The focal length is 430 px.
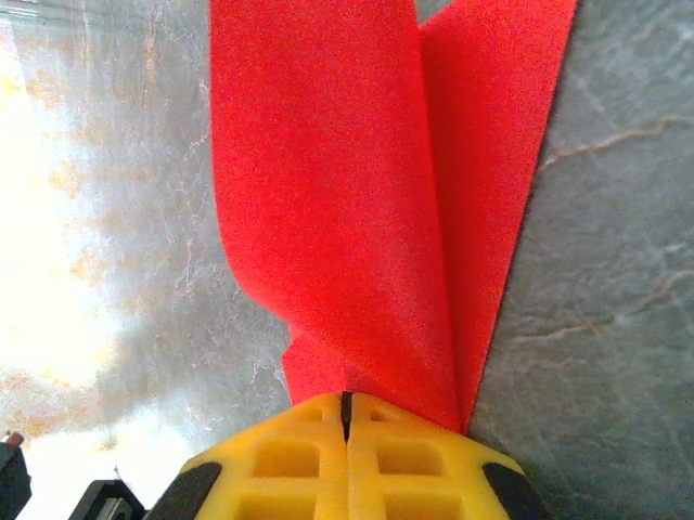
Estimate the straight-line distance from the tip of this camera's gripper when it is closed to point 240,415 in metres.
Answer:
0.083

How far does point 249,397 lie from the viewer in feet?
0.487

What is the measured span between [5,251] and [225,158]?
707 mm

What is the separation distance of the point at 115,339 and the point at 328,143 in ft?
1.258

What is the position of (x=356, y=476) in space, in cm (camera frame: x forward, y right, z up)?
(6.0, 0.1, -3.2)

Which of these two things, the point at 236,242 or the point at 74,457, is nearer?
the point at 236,242

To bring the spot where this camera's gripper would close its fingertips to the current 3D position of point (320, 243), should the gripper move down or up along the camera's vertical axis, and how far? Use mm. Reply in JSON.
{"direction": "up", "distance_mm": 37}

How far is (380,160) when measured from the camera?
63mm

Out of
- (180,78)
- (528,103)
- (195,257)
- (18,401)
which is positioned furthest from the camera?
(18,401)

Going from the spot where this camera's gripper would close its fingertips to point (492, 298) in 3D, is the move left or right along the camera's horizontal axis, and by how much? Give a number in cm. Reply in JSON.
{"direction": "right", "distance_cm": 2.1}

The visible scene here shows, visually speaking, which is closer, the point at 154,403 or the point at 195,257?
the point at 195,257

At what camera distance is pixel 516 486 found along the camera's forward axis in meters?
0.058

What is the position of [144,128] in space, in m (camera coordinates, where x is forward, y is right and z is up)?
(0.185, -0.091, 0.056)

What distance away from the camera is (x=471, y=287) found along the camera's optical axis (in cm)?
6.5

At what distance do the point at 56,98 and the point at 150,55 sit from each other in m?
0.294

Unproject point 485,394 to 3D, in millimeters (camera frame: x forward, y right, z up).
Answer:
(68, 22, -22)

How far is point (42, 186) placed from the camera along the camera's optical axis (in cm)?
62.6

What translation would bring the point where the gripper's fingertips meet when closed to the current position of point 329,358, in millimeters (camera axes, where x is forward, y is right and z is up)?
(3, -5, 12)

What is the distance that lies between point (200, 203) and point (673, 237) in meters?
0.138

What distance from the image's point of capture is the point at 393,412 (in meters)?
0.080

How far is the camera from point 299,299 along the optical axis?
2.95 inches

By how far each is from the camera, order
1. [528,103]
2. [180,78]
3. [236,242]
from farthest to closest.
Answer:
[180,78] > [236,242] > [528,103]

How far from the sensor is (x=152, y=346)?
0.260m

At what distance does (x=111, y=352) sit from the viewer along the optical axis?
41.7cm

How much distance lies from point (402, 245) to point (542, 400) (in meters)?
0.030

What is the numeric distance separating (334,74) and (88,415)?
0.760 metres

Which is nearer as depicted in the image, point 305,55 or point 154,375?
point 305,55
